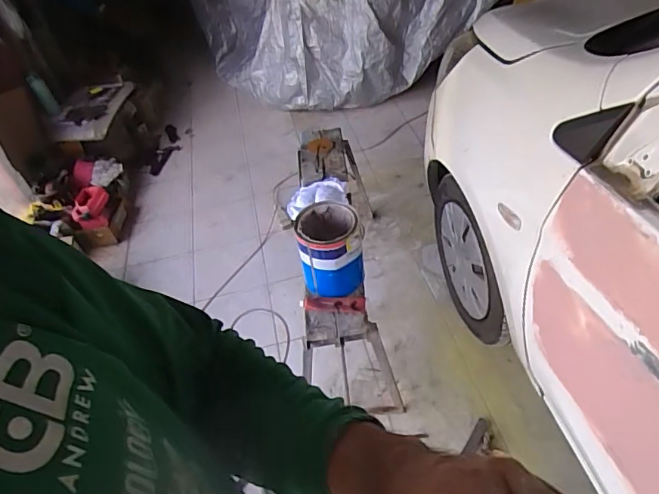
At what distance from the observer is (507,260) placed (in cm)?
136.0

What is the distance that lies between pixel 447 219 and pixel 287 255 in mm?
811

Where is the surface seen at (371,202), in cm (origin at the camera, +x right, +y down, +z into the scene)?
(21.2, -22.3, 251.3)

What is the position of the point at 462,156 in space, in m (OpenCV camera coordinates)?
(0.400, -0.271, 1.490)

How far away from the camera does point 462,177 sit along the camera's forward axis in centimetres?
153.6

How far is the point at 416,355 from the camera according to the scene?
175.7 cm

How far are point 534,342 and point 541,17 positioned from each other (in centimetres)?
100.2

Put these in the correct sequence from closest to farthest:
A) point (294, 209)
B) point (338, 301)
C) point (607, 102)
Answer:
1. point (607, 102)
2. point (338, 301)
3. point (294, 209)

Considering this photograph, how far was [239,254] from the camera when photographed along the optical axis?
232.8 centimetres

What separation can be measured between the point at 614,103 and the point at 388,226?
1.550m

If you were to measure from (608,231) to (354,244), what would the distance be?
604 millimetres

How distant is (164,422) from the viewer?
0.988 ft

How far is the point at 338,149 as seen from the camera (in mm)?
2025

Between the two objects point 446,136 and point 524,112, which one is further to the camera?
point 446,136

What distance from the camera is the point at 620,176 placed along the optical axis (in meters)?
0.854

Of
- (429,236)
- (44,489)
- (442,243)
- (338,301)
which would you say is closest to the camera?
(44,489)

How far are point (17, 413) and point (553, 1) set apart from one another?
1.858 metres

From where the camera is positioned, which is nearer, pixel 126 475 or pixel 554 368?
pixel 126 475

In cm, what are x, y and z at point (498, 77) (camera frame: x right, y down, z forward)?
(42.8, -43.0, 126.0)

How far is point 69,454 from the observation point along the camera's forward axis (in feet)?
0.708

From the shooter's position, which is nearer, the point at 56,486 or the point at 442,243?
the point at 56,486

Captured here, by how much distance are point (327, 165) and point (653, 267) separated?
1.340 meters

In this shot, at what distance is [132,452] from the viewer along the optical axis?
9.78 inches
